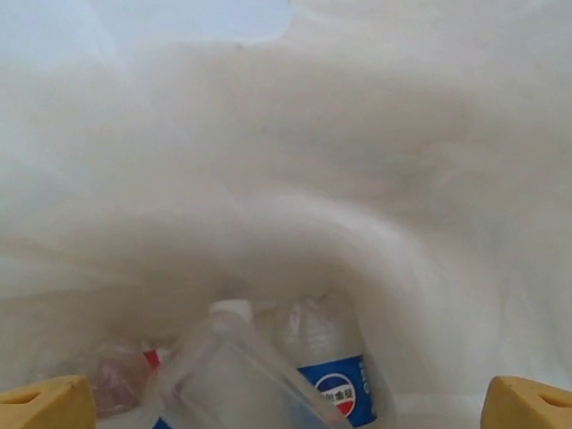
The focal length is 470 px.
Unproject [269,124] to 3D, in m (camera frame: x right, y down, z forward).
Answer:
(-0.006, -0.033, 0.177)

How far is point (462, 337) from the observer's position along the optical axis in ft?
0.641

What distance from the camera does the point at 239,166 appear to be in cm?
20.2

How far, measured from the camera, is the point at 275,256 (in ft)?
0.896

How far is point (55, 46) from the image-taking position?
133 millimetres

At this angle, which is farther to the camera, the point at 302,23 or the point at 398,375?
the point at 398,375

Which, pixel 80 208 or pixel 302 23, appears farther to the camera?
pixel 80 208

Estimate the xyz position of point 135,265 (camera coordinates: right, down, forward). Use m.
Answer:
(-0.081, 0.028, 0.253)

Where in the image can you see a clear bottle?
(252, 410)

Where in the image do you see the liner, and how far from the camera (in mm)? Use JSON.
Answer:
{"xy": [264, 184], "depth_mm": 214}

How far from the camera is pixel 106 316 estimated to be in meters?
0.269

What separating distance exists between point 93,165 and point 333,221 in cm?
11.0

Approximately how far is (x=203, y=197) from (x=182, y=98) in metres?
0.065

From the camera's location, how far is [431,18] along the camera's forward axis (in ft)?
0.380

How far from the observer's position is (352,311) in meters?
0.307

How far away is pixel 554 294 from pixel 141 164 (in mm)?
153

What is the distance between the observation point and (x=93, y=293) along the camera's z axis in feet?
0.813

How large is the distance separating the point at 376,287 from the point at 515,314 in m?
0.100

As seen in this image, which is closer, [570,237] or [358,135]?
[570,237]
